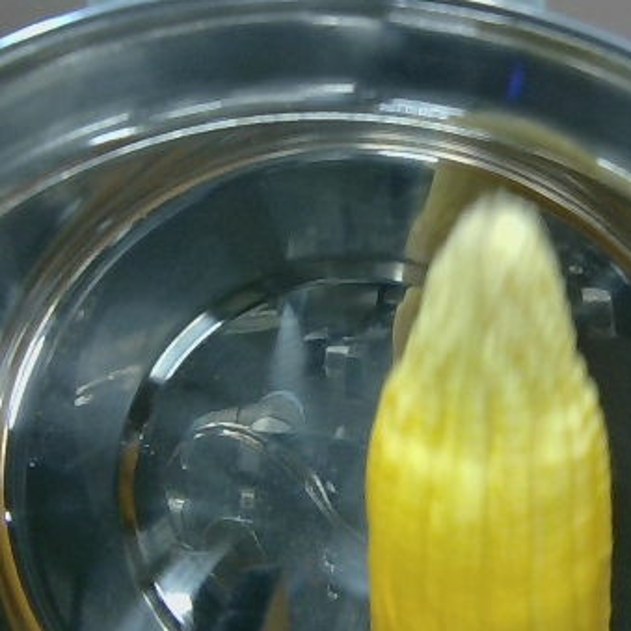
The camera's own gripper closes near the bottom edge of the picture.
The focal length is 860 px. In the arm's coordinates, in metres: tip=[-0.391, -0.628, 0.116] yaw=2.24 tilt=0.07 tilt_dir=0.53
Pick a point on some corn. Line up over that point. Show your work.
Corn: pixel (486, 481)
Going straight down, the gripper lands at: (471, 586)
Gap right in the picture ≈ 0.002 m
Gap up in the picture ≈ 0.022 m
Picture right, in the arm's axes = (cos(yaw), sin(yaw)) = (cos(2.24), sin(2.24)) = (-0.620, 0.784)
Picture up, in the arm's axes = (-sin(yaw), cos(yaw)) = (-0.784, -0.620)
Move = gap right × picture right + gap up × picture up = 0.002 × (-0.620, 0.784) + 0.022 × (-0.784, -0.620) = (-0.018, -0.012) m
Target = tip + move = (-0.391, -0.628) + (-0.018, -0.012) = (-0.409, -0.640) m
Distance to move = √((-0.018)² + (-0.012)²) = 0.022 m
Lined up already (within 0.02 m)? 0.022 ≥ 0.02, so no
